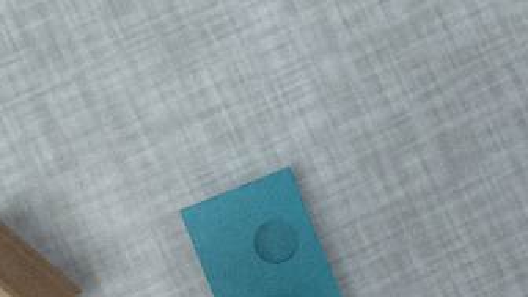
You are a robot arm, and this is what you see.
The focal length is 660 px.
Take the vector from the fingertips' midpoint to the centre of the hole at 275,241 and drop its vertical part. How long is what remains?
3 cm
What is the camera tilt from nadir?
3 deg
